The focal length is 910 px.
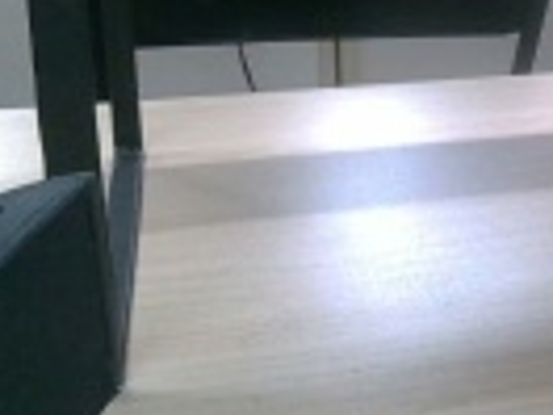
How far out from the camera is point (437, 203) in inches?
17.28

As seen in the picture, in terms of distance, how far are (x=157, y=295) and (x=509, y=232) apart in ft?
0.50

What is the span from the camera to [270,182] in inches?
19.05

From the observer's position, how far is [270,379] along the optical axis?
30.3 centimetres

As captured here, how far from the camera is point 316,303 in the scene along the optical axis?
351 millimetres

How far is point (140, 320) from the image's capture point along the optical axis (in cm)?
34.9

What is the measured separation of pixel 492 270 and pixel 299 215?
0.347 feet

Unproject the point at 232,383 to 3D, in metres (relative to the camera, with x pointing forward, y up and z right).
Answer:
(0.304, -0.056, -0.012)

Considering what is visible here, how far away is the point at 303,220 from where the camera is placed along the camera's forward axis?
43.1 cm

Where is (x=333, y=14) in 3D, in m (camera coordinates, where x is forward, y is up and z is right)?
(0.797, 0.169, 0.051)

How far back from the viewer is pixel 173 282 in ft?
1.24

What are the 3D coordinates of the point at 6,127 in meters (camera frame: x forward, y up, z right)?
(0.611, 0.051, -0.164)

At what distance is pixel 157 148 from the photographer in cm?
54.7

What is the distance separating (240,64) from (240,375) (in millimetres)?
1143

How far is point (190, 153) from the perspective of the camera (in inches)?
21.17

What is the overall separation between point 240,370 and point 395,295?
0.235ft
